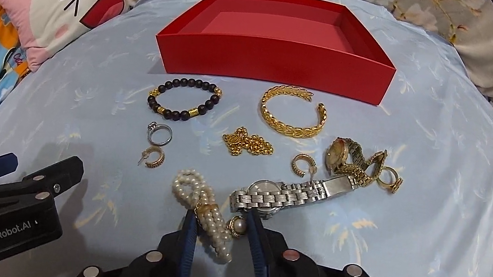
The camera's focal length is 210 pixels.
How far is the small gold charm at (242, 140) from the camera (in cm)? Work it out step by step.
Physical size ≈ 3.0 cm
Edges: (224, 141), (264, 140)
Apparent size = √((264 - 224)² + (141 - 140)²) = 40 px
Distance = focal length × physical size / apparent size = 210 × 3.0 / 40 = 15.8 cm
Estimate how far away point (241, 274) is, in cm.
10.9
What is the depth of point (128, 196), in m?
0.140
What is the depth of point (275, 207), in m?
0.125
